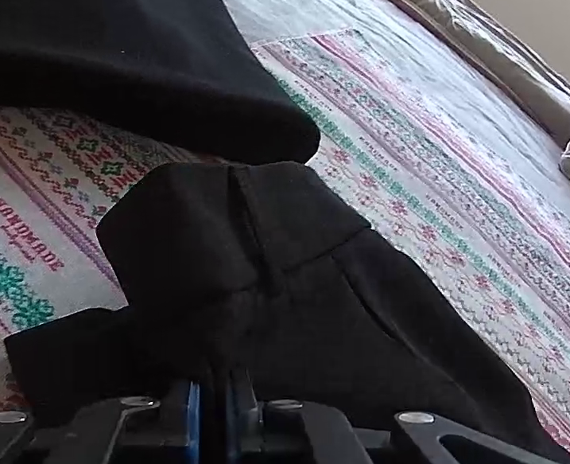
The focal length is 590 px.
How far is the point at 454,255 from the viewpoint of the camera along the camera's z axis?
1.401ft

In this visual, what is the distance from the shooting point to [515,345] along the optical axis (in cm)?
38.4

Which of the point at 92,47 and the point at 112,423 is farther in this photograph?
the point at 92,47

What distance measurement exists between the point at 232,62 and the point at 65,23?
11.3 centimetres

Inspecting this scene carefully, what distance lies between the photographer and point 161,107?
0.968ft

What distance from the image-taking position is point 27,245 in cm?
21.0

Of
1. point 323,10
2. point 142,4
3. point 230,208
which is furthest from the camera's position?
point 323,10

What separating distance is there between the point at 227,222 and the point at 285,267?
23 mm

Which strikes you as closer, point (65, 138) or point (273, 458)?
point (273, 458)

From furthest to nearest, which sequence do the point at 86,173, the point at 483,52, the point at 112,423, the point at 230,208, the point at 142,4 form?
1. the point at 483,52
2. the point at 142,4
3. the point at 86,173
4. the point at 230,208
5. the point at 112,423

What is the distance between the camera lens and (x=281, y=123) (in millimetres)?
338

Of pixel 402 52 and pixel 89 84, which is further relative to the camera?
pixel 402 52

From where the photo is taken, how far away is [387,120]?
1.784 feet

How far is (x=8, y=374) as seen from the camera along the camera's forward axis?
0.169m

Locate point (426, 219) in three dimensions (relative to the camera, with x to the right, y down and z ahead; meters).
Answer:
(0.107, -0.010, 0.441)

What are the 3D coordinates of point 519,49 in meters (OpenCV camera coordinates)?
(0.525, -0.397, 1.204)

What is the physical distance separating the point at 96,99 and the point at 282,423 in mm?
219

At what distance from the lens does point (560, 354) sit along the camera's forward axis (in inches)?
16.56

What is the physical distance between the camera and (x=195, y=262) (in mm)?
170

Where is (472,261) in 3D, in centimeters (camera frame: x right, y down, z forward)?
(14.3, 2.1, 43.8)

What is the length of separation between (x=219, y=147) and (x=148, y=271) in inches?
6.54

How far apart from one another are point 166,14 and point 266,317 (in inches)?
9.33

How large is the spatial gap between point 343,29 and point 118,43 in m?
0.470
